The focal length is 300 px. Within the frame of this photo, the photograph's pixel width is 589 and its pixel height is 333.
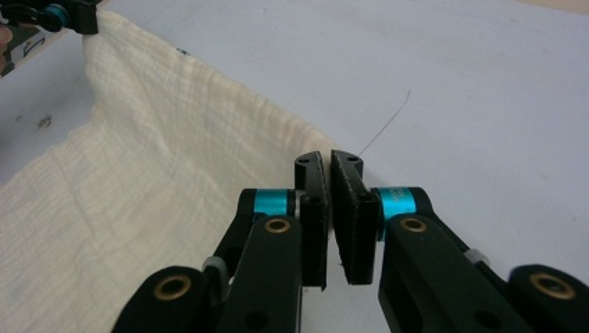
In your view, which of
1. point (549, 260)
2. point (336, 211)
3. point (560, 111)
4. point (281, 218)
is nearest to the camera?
point (281, 218)

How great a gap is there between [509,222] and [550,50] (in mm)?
123

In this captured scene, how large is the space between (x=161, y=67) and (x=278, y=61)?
9.4cm

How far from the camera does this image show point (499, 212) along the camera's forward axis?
0.492 ft

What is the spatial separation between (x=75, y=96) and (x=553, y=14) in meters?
0.435

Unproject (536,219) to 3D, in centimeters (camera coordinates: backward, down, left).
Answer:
(-14.4, 2.6, -11.7)

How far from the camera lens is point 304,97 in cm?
22.8

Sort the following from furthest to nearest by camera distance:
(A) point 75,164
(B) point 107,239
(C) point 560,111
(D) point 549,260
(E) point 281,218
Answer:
(A) point 75,164
(B) point 107,239
(C) point 560,111
(D) point 549,260
(E) point 281,218

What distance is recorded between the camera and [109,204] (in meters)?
0.231

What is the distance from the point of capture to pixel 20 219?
0.824 feet

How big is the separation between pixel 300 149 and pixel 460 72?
12.9 cm

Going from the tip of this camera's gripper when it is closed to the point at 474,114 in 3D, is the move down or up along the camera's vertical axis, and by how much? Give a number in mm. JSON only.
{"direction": "up", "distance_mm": 38}

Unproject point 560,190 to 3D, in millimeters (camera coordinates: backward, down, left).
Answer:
(-147, 12, -131)

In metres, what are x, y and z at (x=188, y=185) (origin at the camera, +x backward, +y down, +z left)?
(-0.217, 0.014, 0.076)

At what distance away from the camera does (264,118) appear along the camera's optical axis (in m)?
0.170

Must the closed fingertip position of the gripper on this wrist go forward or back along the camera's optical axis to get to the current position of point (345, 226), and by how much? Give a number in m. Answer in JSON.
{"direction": "back", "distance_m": 0.027}

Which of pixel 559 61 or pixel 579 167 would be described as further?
pixel 559 61

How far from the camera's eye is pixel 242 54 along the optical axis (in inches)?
10.99

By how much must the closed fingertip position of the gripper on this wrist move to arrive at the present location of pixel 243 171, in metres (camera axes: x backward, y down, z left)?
(-0.076, -0.003, 0.040)

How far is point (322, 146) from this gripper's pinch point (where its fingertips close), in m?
0.029

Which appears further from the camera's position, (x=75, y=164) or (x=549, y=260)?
(x=75, y=164)

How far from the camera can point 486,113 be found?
0.588 feet

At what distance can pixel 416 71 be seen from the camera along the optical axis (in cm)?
21.1

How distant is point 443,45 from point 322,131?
10.9 cm

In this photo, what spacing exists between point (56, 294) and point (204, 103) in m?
0.163

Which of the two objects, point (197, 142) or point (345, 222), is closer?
point (345, 222)

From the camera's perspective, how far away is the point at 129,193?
22.9 cm
